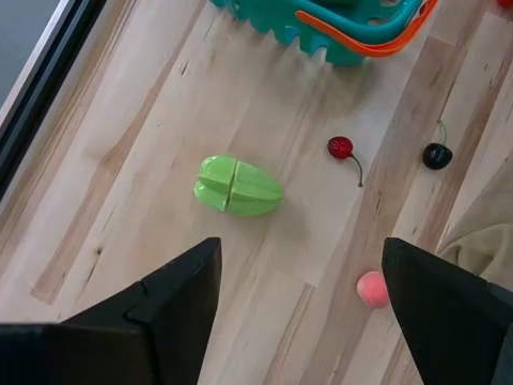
- Left or right of the claw is the red cherry at 341,145?
= right
- How long is a straight line from the fingertips to the pink ball? Measure in cm. Just the number.
= 21.5
- the basket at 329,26 less than 30 centimetres from the end effector fingertips
(yes/no)
= yes
- What's the along-axis gap between the gripper tips and the dark cherry at 438,155? Measure in cm. Just the number.
= 21.6
